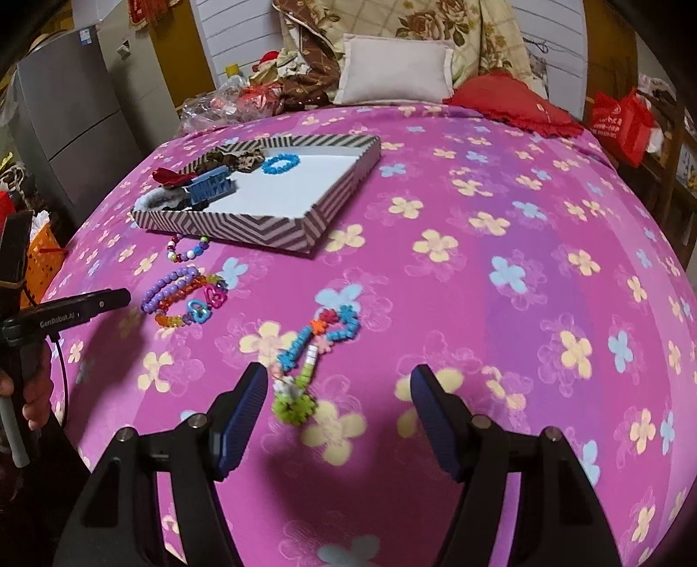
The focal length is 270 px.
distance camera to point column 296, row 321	20 cm
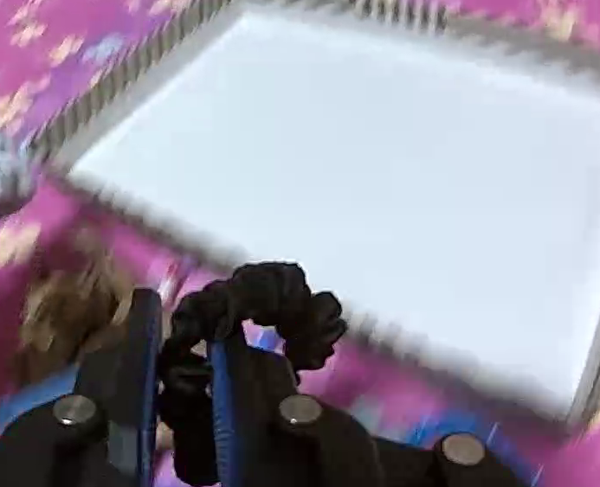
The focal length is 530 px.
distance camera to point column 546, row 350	22 cm
